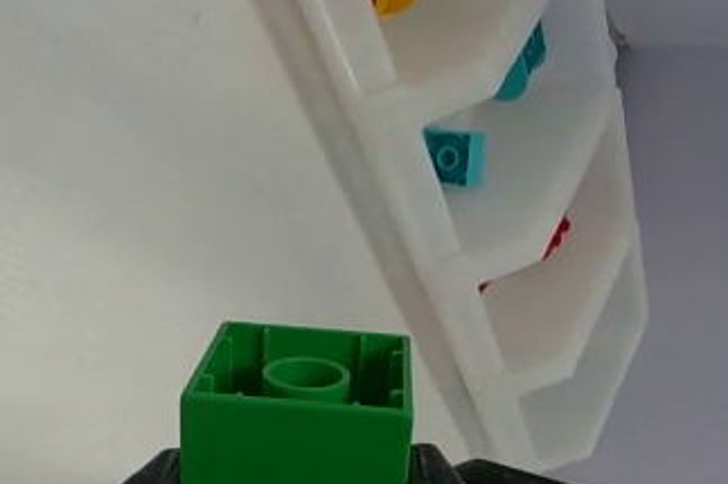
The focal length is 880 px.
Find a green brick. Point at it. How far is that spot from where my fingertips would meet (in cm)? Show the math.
Where the fingertips would meet: pixel (283, 465), depth ≈ 14.9 cm
Green brick: pixel (296, 417), depth ≈ 12.3 cm
Forward = object depth - fingertip depth = 12.3 - 14.9 = -2.6 cm
Right of the fingertips ≈ 0.3 cm
Down from the fingertips ≈ -1.0 cm
Distance = √(forward² + right² + down²) = √((-2.6)² + 0.3² + (-1.0)²) = 2.8 cm
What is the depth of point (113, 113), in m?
0.337
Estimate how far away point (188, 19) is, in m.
0.358
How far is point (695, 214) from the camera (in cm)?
76.0
